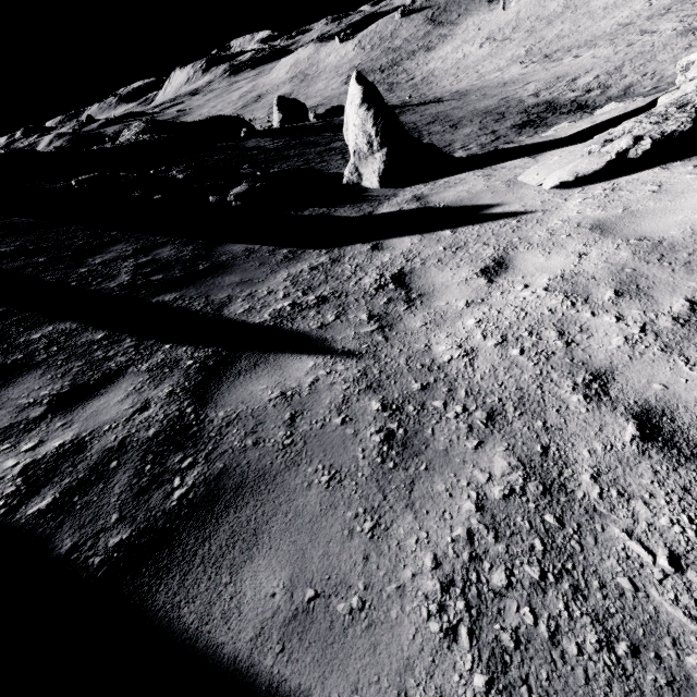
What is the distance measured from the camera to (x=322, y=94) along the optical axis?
7838 cm

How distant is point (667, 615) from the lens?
1336mm

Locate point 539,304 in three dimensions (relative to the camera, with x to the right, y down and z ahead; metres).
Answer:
(1.60, -0.37, 2.92)

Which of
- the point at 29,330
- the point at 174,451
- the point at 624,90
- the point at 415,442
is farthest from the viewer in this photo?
the point at 624,90

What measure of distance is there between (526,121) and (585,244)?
1800 cm

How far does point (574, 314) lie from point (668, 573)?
5.92 feet

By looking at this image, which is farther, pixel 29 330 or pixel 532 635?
pixel 29 330

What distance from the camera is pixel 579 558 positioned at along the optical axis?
153 cm

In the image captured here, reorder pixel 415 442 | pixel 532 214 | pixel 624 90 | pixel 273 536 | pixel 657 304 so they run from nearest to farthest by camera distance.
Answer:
pixel 273 536 → pixel 415 442 → pixel 657 304 → pixel 532 214 → pixel 624 90

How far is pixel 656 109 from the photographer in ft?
17.2

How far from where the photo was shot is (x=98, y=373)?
10.6 feet

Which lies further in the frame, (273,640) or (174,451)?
(174,451)

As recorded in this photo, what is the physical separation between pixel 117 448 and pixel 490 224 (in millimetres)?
4953

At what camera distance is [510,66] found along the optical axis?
42344 millimetres

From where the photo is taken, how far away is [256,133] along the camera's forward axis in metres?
25.4

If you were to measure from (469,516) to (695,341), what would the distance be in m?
1.87

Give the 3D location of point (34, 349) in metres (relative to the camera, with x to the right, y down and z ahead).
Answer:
(-3.27, 0.01, 3.62)

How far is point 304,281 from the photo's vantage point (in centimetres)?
464

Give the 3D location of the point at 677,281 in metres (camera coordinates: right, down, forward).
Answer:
(2.49, -0.51, 2.63)

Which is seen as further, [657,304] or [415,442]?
[657,304]

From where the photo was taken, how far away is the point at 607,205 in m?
4.18

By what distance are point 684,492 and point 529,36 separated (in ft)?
236

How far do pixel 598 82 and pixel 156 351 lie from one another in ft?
94.5
